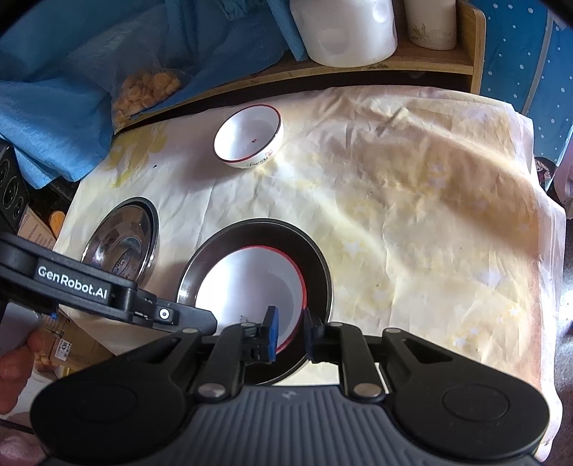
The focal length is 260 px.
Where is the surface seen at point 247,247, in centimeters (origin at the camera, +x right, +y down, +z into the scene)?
(-2.8, -0.1, 18.1)

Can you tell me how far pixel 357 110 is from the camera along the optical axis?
10.68 inches

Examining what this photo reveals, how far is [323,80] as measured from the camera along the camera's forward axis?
0.957 ft

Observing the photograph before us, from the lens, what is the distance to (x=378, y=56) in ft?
0.727

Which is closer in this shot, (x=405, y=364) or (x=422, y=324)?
(x=405, y=364)

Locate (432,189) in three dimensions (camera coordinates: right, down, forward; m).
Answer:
(0.132, -0.056, 0.217)

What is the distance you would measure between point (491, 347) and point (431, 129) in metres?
0.214

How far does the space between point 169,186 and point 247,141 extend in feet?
0.417

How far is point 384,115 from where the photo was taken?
25.7 cm

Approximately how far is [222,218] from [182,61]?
1.023 ft

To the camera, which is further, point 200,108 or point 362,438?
point 200,108

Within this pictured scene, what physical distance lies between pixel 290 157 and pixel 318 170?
4.0 centimetres

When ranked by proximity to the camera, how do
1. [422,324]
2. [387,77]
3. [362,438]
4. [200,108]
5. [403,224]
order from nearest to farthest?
[362,438]
[422,324]
[403,224]
[387,77]
[200,108]

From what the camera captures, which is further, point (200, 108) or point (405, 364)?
point (200, 108)

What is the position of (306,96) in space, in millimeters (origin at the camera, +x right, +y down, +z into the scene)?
(21, -194, 298)

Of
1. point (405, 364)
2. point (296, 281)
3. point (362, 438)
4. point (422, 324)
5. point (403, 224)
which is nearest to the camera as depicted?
point (362, 438)

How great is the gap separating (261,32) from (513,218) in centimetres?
38.6

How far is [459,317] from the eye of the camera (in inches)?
6.73

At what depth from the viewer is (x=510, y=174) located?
0.575 feet

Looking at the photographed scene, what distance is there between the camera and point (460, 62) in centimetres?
20.1

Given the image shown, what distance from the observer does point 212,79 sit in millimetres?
325

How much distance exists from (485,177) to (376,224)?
0.388 ft

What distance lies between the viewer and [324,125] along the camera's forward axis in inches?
11.23
